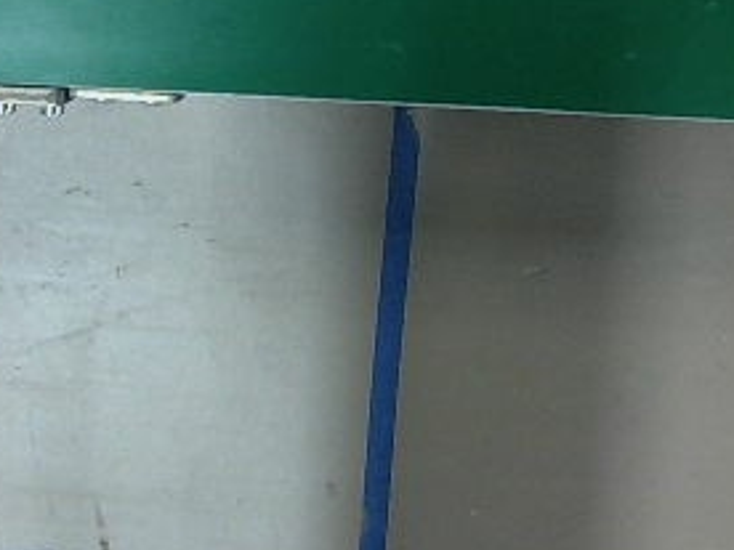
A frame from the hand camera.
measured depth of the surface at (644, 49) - 0.368m
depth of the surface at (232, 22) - 0.362m
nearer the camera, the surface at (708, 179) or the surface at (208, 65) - the surface at (208, 65)
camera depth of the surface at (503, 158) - 0.445m
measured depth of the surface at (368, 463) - 0.476m
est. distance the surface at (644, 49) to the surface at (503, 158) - 0.088m
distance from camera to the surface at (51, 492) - 0.475m
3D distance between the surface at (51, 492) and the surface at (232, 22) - 0.209m
